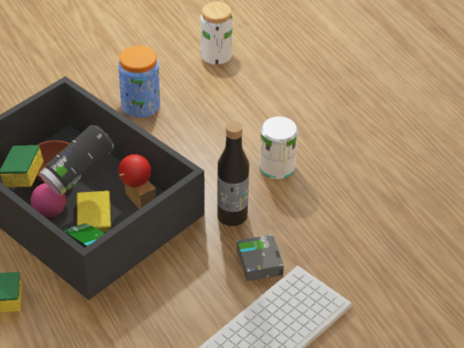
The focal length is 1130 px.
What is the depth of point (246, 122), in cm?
239.7
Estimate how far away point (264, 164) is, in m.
2.257
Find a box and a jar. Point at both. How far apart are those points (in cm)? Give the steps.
Box: at (259, 257), depth ≈ 208.4 cm
Jar: at (139, 81), depth ≈ 232.7 cm
Offset in the image plane ≈ 42.2 cm
Depth offset = 232.7 - 208.4 = 24.3 cm
Total distance = √(offset in the image plane² + depth offset²) = √(42.2² + 24.3²) = 48.7 cm
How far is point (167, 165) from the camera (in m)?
2.177
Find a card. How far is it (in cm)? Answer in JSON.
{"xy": [85, 233], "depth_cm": 210.3}
